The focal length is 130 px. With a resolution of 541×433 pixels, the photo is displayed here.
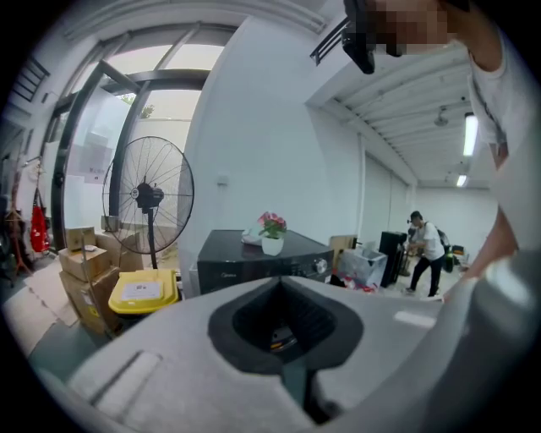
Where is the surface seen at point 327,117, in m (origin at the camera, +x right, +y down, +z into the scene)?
(0.694, -1.316, 1.378)

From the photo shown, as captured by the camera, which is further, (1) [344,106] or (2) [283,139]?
(1) [344,106]

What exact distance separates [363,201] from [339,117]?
1.315 metres

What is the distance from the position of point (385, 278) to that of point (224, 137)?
10.418 feet

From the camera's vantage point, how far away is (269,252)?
0.471 meters

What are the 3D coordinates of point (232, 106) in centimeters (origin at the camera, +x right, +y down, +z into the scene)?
(-41.0, -103.2, 94.4)

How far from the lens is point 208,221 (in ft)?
3.302

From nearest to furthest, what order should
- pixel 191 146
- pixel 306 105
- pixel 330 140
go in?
pixel 191 146 → pixel 306 105 → pixel 330 140

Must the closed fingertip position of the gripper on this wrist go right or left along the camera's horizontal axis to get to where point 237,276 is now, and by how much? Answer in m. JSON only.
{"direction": "left", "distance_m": 0.139}

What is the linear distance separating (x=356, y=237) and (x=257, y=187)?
1632 millimetres

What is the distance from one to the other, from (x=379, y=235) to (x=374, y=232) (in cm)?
36.2

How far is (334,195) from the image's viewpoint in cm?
152.1

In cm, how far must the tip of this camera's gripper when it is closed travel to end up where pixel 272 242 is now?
35.4

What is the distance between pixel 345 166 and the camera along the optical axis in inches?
61.82

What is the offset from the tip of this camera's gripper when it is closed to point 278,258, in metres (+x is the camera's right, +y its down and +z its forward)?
(0.003, 0.104, 0.340)

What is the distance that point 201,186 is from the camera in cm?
96.1

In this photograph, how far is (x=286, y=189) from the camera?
48.98 inches

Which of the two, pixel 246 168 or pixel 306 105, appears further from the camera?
pixel 306 105

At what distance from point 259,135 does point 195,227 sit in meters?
1.010

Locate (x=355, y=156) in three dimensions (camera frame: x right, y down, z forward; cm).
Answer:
(122.7, -90.2, 166.4)

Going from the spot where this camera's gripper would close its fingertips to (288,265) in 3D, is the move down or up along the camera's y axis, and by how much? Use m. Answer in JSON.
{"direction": "down", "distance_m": 0.140}

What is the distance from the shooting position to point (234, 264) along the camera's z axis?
396 mm

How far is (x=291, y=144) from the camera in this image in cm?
121.5

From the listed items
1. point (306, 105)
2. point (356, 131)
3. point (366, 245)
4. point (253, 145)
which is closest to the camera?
point (253, 145)

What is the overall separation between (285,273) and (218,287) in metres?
0.247

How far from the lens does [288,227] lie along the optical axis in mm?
1300

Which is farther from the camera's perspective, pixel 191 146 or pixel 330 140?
pixel 330 140
